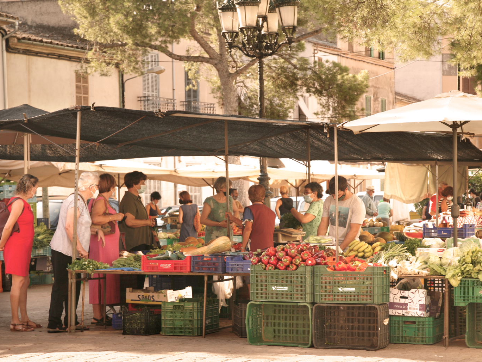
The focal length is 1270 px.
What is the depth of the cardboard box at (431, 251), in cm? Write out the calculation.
Edge pixels: (415, 250), (444, 252)
Real size ~ 30.5 cm
Size in the image = sqrt((444 - 415)**2 + (252 - 250)**2) = 29 px
Depth = focal length * real size / size in the image = 1270 * 30.5 / 29 = 1335.7 cm
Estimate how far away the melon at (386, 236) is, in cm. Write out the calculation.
Edge pixels: (378, 232), (393, 240)
Real size ~ 30.2 cm
Size in the image = sqrt((393 - 378)**2 + (240 - 232)**2) = 17 px
Depth = focal length * real size / size in the image = 1270 * 30.2 / 17 = 2256.1 cm
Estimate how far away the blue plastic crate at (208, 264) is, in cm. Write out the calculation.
Edge pixels: (191, 264), (225, 264)
Real size ~ 36.9 cm
Size in the image = 225 - 191 = 34 px
Depth = focal length * real size / size in the image = 1270 * 36.9 / 34 = 1378.3 cm
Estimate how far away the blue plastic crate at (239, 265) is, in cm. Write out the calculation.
Edge pixels: (225, 264), (251, 264)
Real size ~ 26.7 cm
Size in the image = 251 - 225 = 26 px
Depth = focal length * real size / size in the image = 1270 * 26.7 / 26 = 1304.2 cm
